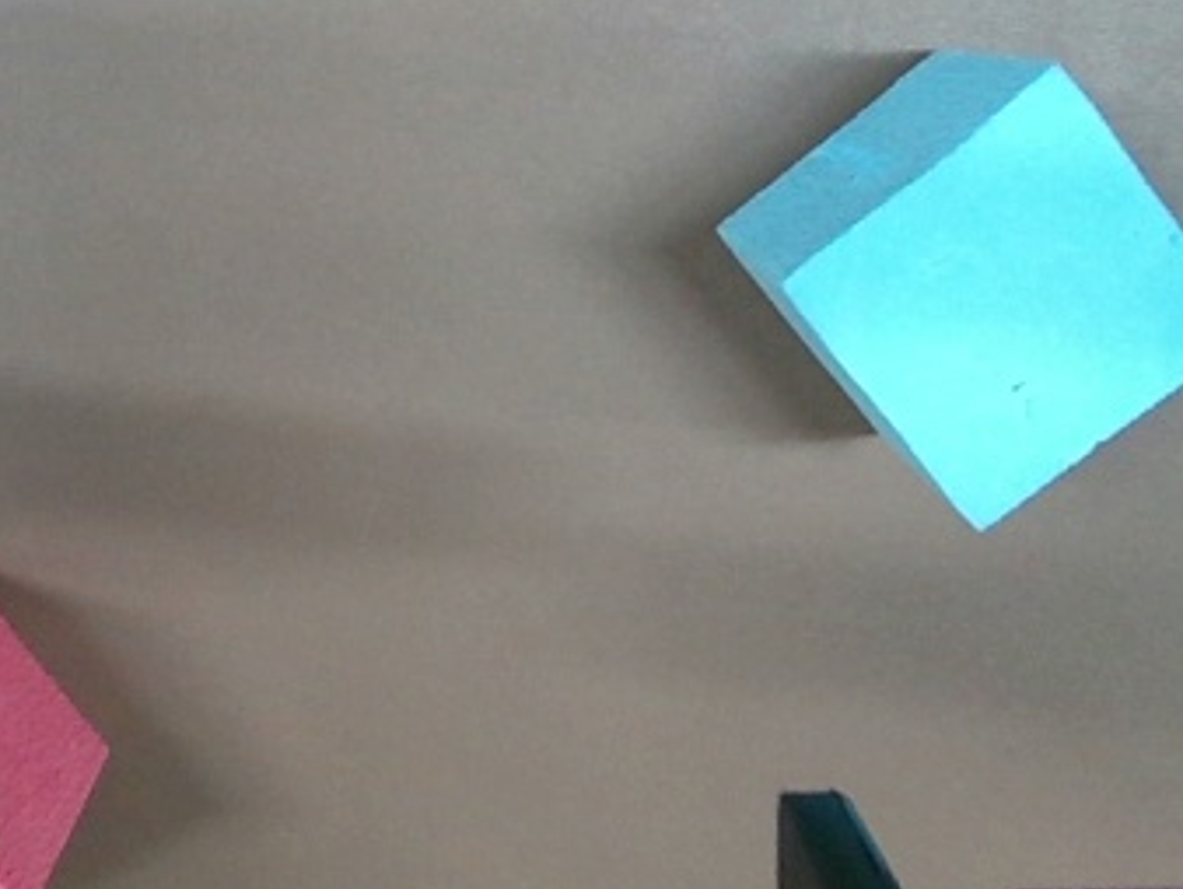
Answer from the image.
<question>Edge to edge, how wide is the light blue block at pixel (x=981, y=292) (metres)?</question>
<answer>0.061 metres</answer>
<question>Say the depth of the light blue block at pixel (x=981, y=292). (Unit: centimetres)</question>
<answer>23.2 centimetres</answer>
